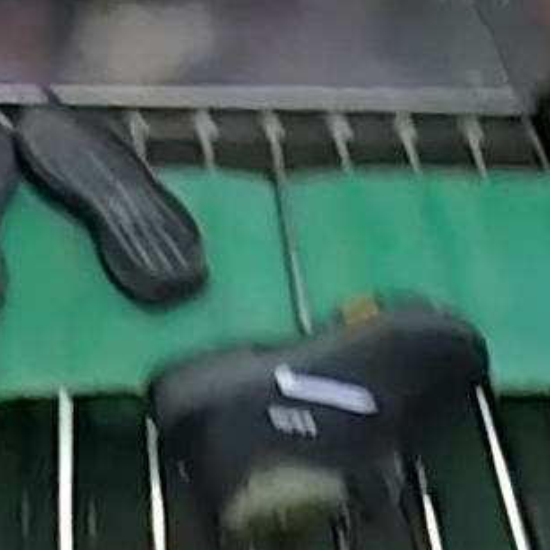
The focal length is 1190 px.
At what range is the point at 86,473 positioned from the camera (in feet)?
3.979

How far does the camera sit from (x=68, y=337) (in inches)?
39.26

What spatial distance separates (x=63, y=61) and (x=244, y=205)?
0.354 meters

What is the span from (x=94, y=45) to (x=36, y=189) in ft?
1.070

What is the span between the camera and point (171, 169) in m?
1.180

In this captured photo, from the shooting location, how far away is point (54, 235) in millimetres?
1065

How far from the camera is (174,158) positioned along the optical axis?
3.912 feet

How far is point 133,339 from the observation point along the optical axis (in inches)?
39.65

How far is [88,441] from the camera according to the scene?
1231 mm

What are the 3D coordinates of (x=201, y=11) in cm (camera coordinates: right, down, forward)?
(-8.8, -30.1, 142.0)

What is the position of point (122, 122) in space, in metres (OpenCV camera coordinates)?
(-0.155, -0.153, 1.218)

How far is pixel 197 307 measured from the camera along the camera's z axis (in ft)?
3.420

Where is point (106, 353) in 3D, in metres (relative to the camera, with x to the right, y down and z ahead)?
(-0.142, 0.066, 0.994)

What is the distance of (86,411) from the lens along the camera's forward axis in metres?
1.257
